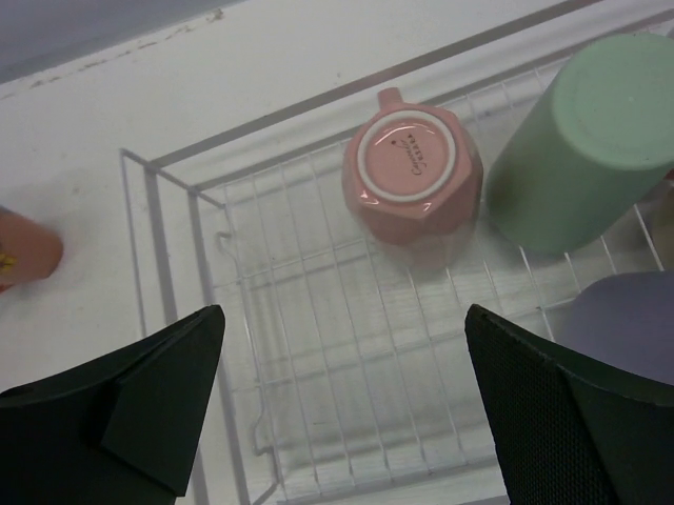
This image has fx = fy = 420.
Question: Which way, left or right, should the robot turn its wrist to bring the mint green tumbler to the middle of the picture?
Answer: right

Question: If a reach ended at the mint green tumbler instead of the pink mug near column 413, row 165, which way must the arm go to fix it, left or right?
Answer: left

